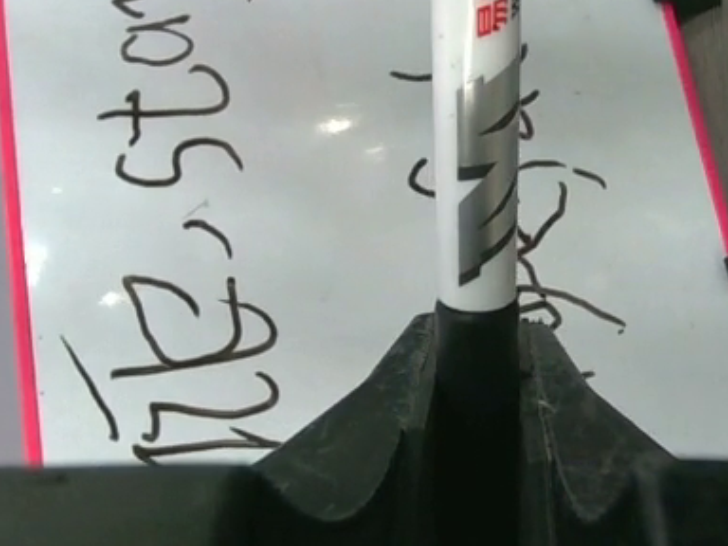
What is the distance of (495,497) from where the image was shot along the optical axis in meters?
0.11

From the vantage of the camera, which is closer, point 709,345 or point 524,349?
point 524,349

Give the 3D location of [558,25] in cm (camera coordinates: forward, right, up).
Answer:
(36.9, 9.1, 11.5)

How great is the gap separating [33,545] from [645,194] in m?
0.35

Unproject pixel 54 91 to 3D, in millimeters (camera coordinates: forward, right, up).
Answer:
(345, -122, 73)

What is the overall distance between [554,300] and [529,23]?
0.425ft

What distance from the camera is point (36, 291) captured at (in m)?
0.33

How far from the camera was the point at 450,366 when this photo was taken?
4.13 inches

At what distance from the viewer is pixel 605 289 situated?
345 millimetres

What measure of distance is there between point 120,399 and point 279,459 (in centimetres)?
25.0

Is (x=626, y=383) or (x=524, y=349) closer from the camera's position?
(x=524, y=349)

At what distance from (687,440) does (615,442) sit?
10.84 inches

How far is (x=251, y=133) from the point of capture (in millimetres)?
348

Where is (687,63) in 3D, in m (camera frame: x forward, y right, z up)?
(0.370, 0.154, 0.100)

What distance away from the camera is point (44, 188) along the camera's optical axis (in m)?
0.34

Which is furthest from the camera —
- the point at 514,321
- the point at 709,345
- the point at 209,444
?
the point at 709,345

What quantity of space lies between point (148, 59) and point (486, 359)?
0.29 meters

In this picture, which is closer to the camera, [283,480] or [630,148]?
[283,480]

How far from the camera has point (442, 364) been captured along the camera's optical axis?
10.6cm

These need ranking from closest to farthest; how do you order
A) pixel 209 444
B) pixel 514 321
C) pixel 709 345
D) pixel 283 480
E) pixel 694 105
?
pixel 283 480 → pixel 514 321 → pixel 209 444 → pixel 709 345 → pixel 694 105

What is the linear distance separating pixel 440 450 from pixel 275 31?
0.930ft

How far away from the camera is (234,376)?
328 millimetres

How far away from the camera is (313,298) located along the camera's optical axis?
33.6 cm
